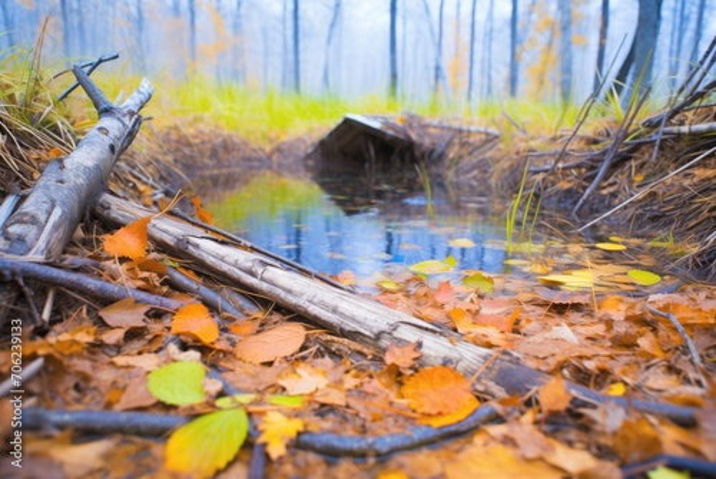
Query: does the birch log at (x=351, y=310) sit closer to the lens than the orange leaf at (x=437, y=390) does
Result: No
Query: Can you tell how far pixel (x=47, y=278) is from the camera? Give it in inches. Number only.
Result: 22.1
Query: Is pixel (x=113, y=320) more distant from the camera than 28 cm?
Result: Yes
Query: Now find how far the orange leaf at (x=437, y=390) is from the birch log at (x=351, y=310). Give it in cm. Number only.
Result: 16.3
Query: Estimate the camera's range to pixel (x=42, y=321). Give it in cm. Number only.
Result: 52.7
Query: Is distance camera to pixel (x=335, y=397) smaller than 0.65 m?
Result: Yes
